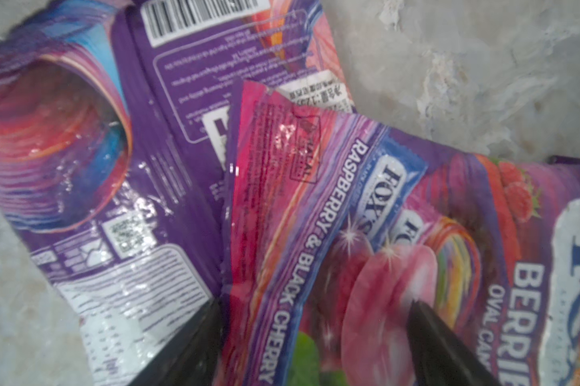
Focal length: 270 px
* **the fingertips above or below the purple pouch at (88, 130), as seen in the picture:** Below
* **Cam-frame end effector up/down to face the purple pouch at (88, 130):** Up
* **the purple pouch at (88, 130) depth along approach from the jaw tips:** 0.011 metres
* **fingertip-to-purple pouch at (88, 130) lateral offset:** Left 0.068 metres
